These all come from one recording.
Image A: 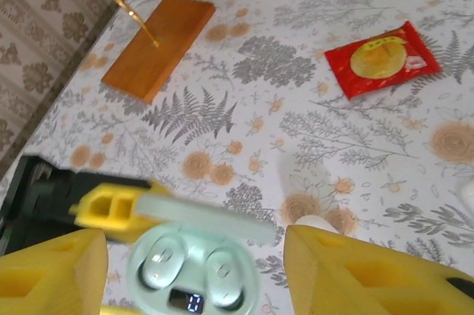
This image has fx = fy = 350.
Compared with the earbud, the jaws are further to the right in the image.
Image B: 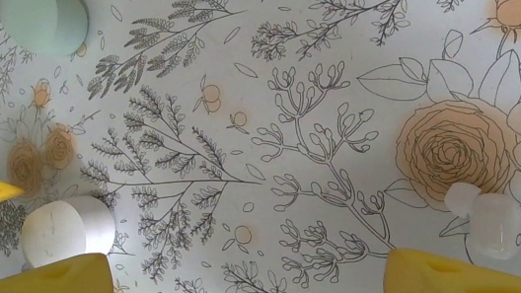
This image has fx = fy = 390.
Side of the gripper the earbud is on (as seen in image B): right
